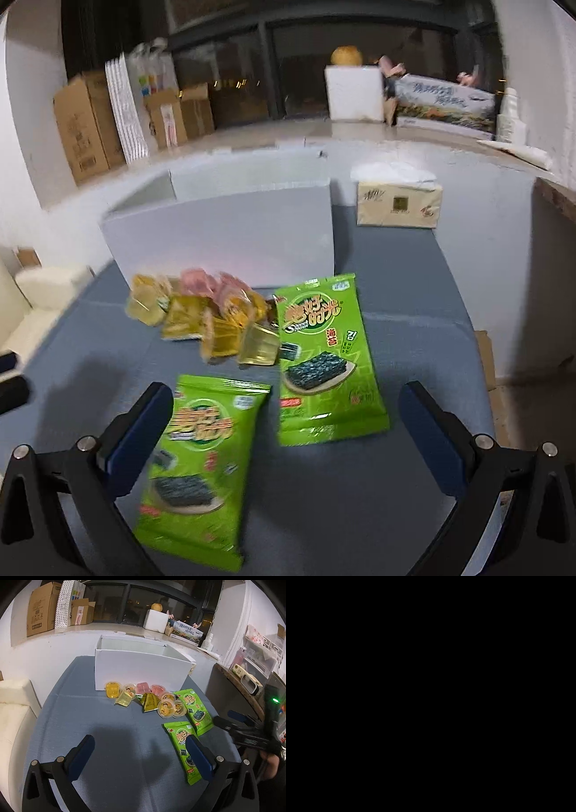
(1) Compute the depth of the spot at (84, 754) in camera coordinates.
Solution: It's 79 mm away.
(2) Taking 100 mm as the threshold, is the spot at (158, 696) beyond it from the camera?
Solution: yes
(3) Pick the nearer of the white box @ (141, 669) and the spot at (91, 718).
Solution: The closer one is the spot at (91, 718).
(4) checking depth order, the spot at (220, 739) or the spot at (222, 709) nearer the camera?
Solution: That's the spot at (220, 739).
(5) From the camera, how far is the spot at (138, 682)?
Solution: Somewhere near 311 mm.
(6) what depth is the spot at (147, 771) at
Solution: Roughly 170 mm.
